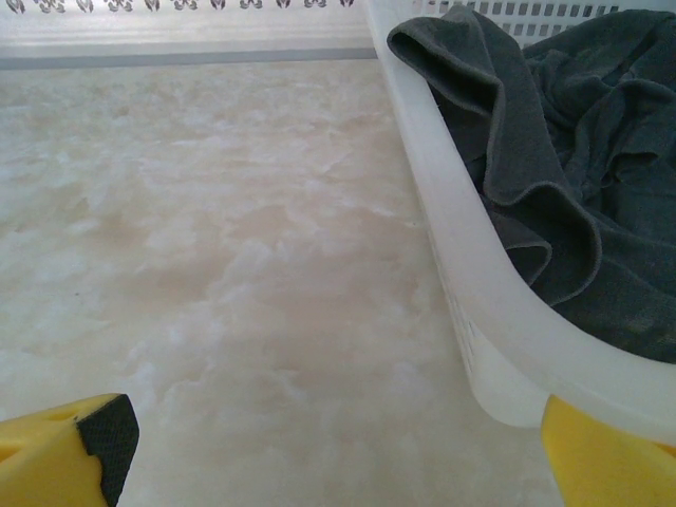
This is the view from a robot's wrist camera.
Query: What is the true 3D distance from point <322, 333> to point <165, 302>? (Unit: centimeters) Reply in plain English.
Result: Close to 8.0 cm.
Query: Does point <296, 114> appear deeper in the image than point <12, 240>?
Result: Yes
Query: Is the separation between point <295, 72> and the camera under 20 cm?
Result: No
Query: I want to know how far point <394, 307> is from the camera. (Unit: centimeters) Reply in plain English.
Result: It's about 20.3 cm away.
Query: If I'm looking through this camera, how far away is point <165, 302>? (Unit: centimeters) Reply in plain English.
Result: The camera is 20.4 cm from point <165, 302>.
Query: i need the depth for point <2, 356>
(Unit: centimeters) Reply in plain English.
Result: I'd say 18.4 cm.
